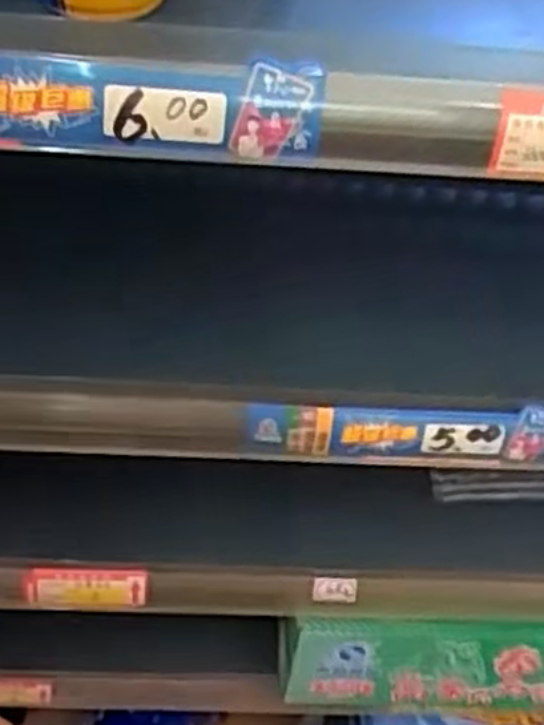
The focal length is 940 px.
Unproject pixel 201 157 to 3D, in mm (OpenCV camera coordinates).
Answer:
(-32, -92, 414)

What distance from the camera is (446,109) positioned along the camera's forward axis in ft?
1.376

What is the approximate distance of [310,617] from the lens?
822mm

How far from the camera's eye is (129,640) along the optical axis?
94.4cm

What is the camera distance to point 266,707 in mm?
988

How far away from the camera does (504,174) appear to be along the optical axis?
435 mm

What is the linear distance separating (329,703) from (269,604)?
0.218 meters

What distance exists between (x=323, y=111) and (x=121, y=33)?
94 millimetres

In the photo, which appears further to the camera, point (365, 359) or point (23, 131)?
point (365, 359)

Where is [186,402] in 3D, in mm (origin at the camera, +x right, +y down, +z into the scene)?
(-55, 25, 593)

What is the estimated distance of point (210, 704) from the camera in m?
0.995

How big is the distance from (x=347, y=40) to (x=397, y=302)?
0.904 ft

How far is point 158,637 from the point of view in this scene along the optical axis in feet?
3.099

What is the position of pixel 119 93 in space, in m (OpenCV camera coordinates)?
(-0.066, -0.115, 0.394)

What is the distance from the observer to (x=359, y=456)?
0.621 meters

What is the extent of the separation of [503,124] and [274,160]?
0.103m

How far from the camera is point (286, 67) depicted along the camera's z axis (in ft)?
1.314

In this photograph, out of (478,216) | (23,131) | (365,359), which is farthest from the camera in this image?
(478,216)

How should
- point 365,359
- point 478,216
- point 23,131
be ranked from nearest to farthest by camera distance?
1. point 23,131
2. point 365,359
3. point 478,216

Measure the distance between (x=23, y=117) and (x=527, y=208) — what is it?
19.13 inches

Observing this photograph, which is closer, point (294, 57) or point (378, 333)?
point (294, 57)

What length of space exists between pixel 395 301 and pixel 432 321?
0.030 m

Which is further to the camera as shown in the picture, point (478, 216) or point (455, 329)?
point (478, 216)
